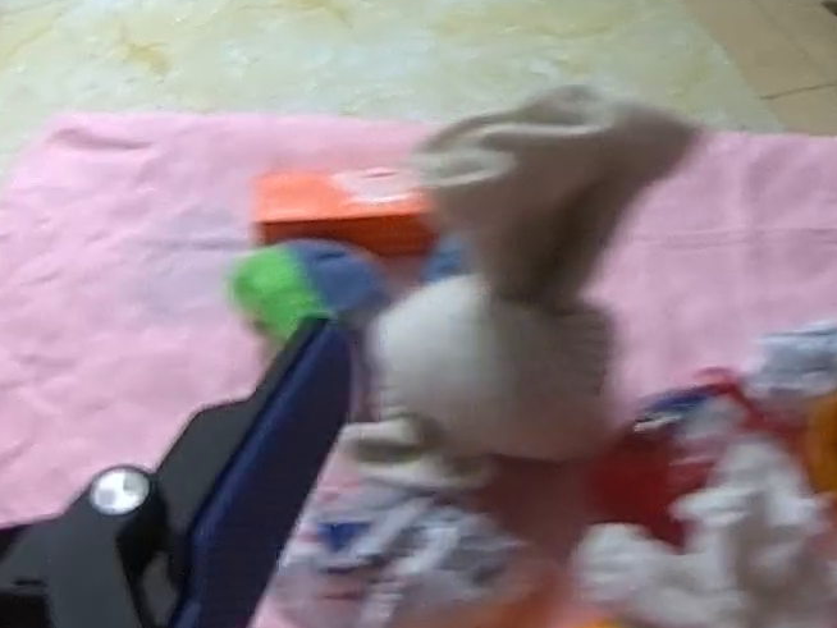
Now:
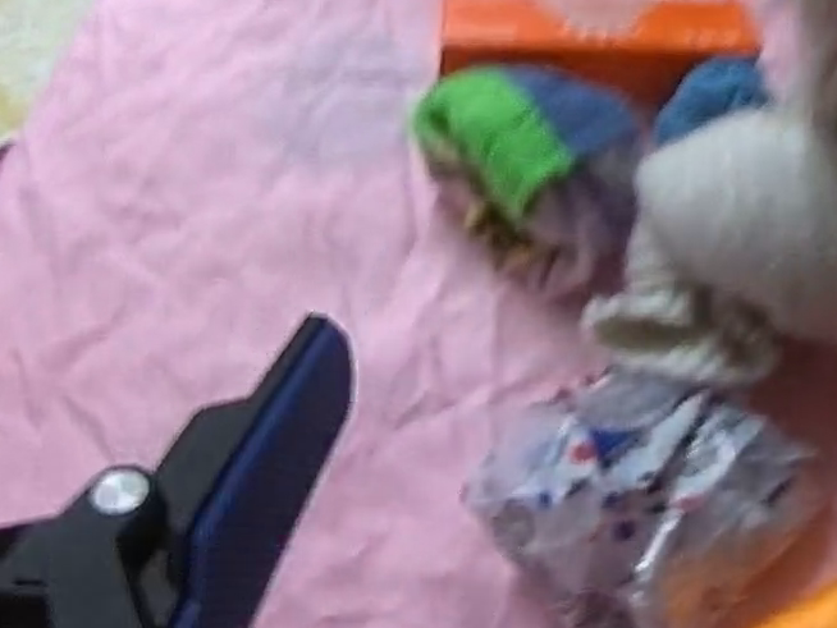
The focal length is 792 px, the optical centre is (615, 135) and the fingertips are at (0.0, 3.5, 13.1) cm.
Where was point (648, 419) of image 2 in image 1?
[377, 515]
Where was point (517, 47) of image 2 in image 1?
[314, 221]
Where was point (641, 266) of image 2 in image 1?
[380, 399]
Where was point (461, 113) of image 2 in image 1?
[255, 282]
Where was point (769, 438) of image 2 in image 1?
[484, 530]
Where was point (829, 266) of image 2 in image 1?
[491, 402]
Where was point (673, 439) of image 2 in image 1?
[396, 530]
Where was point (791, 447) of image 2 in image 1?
[503, 538]
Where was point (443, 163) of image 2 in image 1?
[251, 319]
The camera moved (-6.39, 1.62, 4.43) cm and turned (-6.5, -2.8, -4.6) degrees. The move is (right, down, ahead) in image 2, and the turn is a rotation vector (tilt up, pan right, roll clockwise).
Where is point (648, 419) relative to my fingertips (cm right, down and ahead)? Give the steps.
Same point in image 1: (377, 515)
Lens distortion: too large to triangulate
Depth by eye ~ 14.3 cm
Right of the camera ~ 0.6 cm
Down from the camera ~ 5.4 cm
Offset = (right, down, depth) - fingertips = (0.6, 5.4, 14.3) - (0.0, 3.5, 13.1) = (0.6, 1.9, 1.2) cm
Is that point where the fingertips would close? no
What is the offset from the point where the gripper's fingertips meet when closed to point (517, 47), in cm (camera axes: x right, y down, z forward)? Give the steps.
Same point in image 1: (314, 221)
Lens distortion: too large to triangulate
Depth by eye ~ 21.3 cm
Right of the camera = (x - centre x) * depth / focal length = (517 - 615) * 21.3 / 792 = -2.6 cm
Down from the camera = (y - centre y) * depth / focal length = (47 - 135) * 21.3 / 792 = -2.4 cm
Offset = (right, down, depth) - fingertips = (-2.6, -2.4, 21.3) - (0.0, 3.5, 13.1) = (-2.6, -5.9, 8.2) cm
Is that point where the fingertips would close? no
